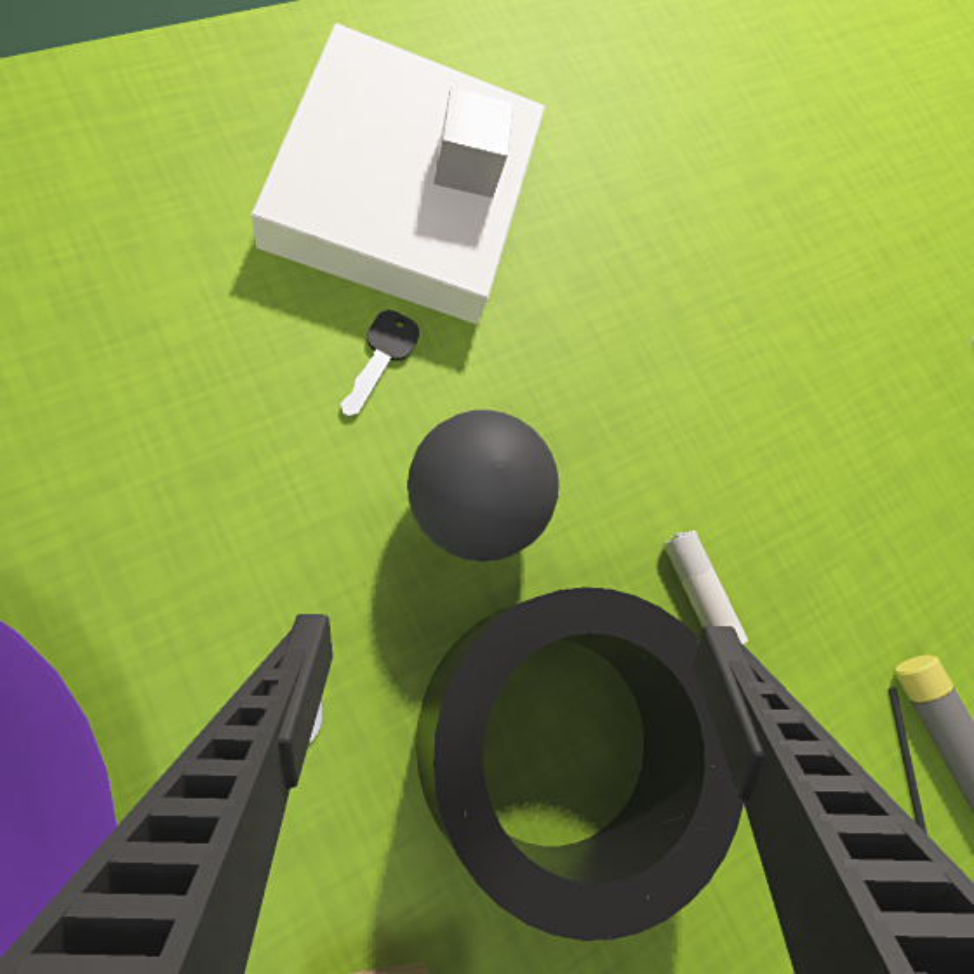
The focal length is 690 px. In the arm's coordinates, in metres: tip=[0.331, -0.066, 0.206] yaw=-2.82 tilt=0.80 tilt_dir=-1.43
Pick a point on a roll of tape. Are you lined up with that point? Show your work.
Roll of tape: pixel (663, 802)
Spot straight below the gripper: (444, 652)
Offset right in the picture ≈ 0.077 m
Offset up in the picture ≈ -0.050 m
Picture right, in the arm's axes = (cos(yaw), sin(yaw)) = (cos(-2.82), sin(-2.82)) = (-0.949, -0.316)
Picture up, in the arm's axes = (-sin(yaw), cos(yaw)) = (0.316, -0.949)
Move = offset right · picture right + offset up · picture up = 0.077 · (-0.949, -0.316) + (-0.050) · (0.316, -0.949) = (-0.089, 0.023) m
Target = tip + move = (0.331, -0.066) + (-0.089, 0.023) = (0.242, -0.043) m
Length of the move = √((-0.089)² + 0.023²) = 0.092 m
Lined up (within 0.02 m)? 0.092 ≥ 0.02, so no
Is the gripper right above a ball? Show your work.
Ball: pixel (482, 486)
Spot straight below the gripper: (444, 652)
Offset right in the picture ≈ 0.002 m
Offset up in the picture ≈ 0.053 m
Picture right, in the arm's axes = (cos(yaw), sin(yaw)) = (cos(-2.82), sin(-2.82)) = (-0.949, -0.316)
Picture up, in the arm's axes = (-sin(yaw), cos(yaw)) = (0.316, -0.949)
Move = offset right · picture right + offset up · picture up = 0.002 · (-0.949, -0.316) + 0.053 · (0.316, -0.949) = (0.015, -0.051) m
Target = tip + move = (0.331, -0.066) + (0.015, -0.051) = (0.346, -0.117) m
Length of the move = √(0.015² + (-0.051)²) = 0.053 m
Lined up (within 0.02 m)? 0.053 ≥ 0.02, so no
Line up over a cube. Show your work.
Cube: pixel (473, 143)
Spot straight below the gripper: (444, 652)
Offset right in the picture ≈ -0.005 m (measured parallel to the ground, though from here the point appears right of the landing spot)
Offset up in the picture ≈ 0.194 m
Picture right, in the arm's axes = (cos(yaw), sin(yaw)) = (cos(-2.82), sin(-2.82)) = (-0.949, -0.316)
Picture up, in the arm's axes = (-sin(yaw), cos(yaw)) = (0.316, -0.949)
Move = offset right · picture right + offset up · picture up = -0.005 · (-0.949, -0.316) + 0.194 · (0.316, -0.949) = (0.066, -0.183) m
Target = tip + move = (0.331, -0.066) + (0.066, -0.183) = (0.397, -0.249) m
Length of the move = √(0.066² + (-0.183)²) = 0.195 m
Lined up to begin with (within 0.02 m)? 0.195 ≥ 0.02, so no
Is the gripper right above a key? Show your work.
Key: pixel (386, 350)
Spot straight below the gripper: (444, 652)
Offset right in the picture ≈ -0.031 m
Offset up in the picture ≈ 0.123 m
Picture right, in the arm's axes = (cos(yaw), sin(yaw)) = (cos(-2.82), sin(-2.82)) = (-0.949, -0.316)
Picture up, in the arm's axes = (-sin(yaw), cos(yaw)) = (0.316, -0.949)
Move = offset right · picture right + offset up · picture up = -0.031 · (-0.949, -0.316) + 0.123 · (0.316, -0.949) = (0.068, -0.107) m
Target = tip + move = (0.331, -0.066) + (0.068, -0.107) = (0.399, -0.173) m
Length of the move = √(0.068² + (-0.107)²) = 0.127 m
Lined up (within 0.02 m)? 0.127 ≥ 0.02, so no
